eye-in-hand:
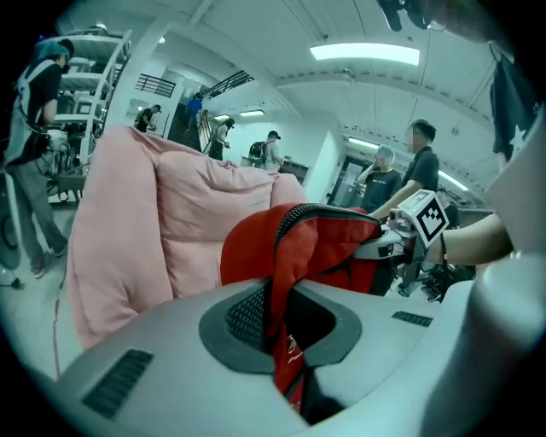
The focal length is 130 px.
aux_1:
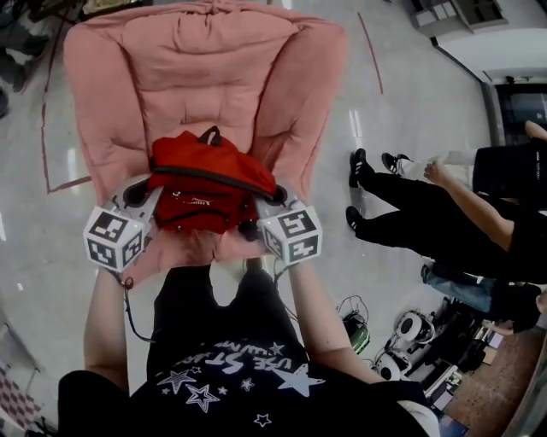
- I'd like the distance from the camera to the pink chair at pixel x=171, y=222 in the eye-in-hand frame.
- Approximately 0.23 m.
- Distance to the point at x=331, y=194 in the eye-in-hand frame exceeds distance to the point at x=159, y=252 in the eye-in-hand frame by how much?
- Approximately 4.54 m.
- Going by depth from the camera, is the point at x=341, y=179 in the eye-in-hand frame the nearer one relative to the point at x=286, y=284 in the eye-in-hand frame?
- No.
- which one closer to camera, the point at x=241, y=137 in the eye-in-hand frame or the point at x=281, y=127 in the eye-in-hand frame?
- The point at x=281, y=127 in the eye-in-hand frame.
